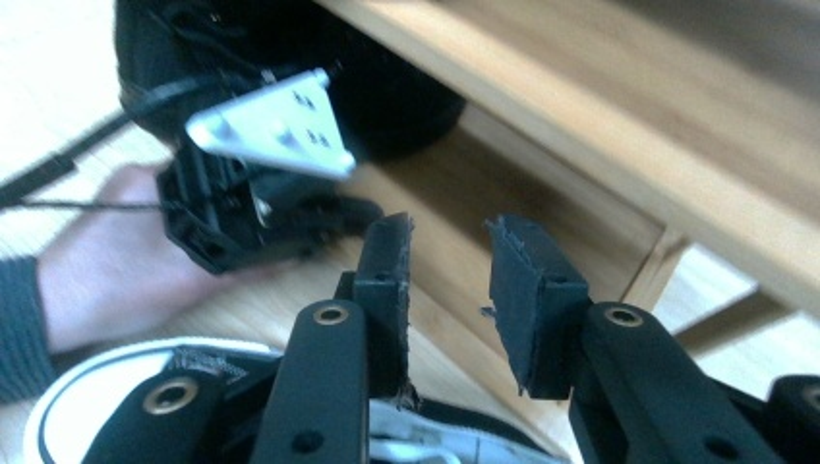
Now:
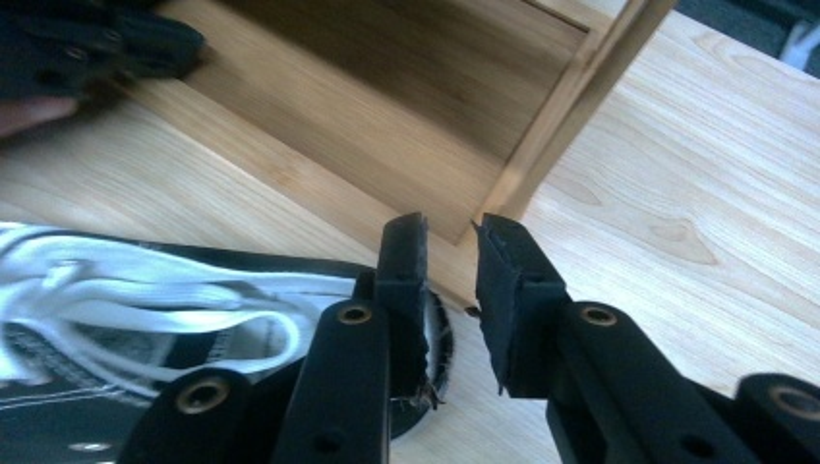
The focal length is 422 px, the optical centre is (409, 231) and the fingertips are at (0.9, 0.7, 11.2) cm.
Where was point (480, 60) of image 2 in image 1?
[576, 243]
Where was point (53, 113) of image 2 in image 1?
[287, 264]
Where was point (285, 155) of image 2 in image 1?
[432, 309]
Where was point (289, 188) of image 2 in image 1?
[434, 337]
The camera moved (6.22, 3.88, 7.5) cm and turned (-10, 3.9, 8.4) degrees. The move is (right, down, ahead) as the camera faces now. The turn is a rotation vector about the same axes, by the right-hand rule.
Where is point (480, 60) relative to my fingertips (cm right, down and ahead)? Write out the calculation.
In image 1: (576, 243)
Lens distortion: small
Corrected for the turn = (576, 243) rotated by (10, -3.9, -8.4) degrees = (540, 147)
Parallax in y = 147 - 60 = 87 px
Pixels from centre = 147 - 231 = -84 px
Depth = (focal length × move down - pixels from centre × move ahead) / parallax = (422 × 3.88 - (-84) × 7.5) / 87 = (1637.36 - (-630)) / 87 = 2267.36 / 87 = 26.1 cm
Right of the camera = (x - centre x) × depth / focal length = (480 - 409) × 26.1 / 422 = 4.4 cm
Down from the camera = (y - centre y) × depth / focal length = (60 - 231) × 26.1 / 422 = -10.6 cm
From the fingertips = (right, down, depth) - fingertips = (4.4, -10.6, 26.1) - (0.9, 0.7, 11.2) = (3.5, -11.3, 14.9) cm
Would closing now pinch that exact spot? no
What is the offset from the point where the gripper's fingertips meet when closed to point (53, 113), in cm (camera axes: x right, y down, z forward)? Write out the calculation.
In image 1: (287, 264)
Lens distortion: small
Corrected for the turn = (287, 264) rotated by (10, -3.9, -8.4) degrees = (256, 210)
Parallax in x = 256 - 53 = 203 px
Pixels from centre = 256 - 409 = -153 px
Depth = (focal length × move right - pixels from centre × move ahead) / parallax = (422 × 6.22 - (-153) × 7.5) / 203 = (2624.84 - (-1147.5)) / 203 = 3772.34 / 203 = 18.6 cm
Right of the camera ≈ -15.9 cm
Down from the camera ≈ -5.3 cm
From the fingertips = (right, down, depth) - fingertips = (-15.9, -5.3, 18.6) - (0.9, 0.7, 11.2) = (-16.8, -6.0, 7.4) cm
Would closing now pinch that exact spot? no
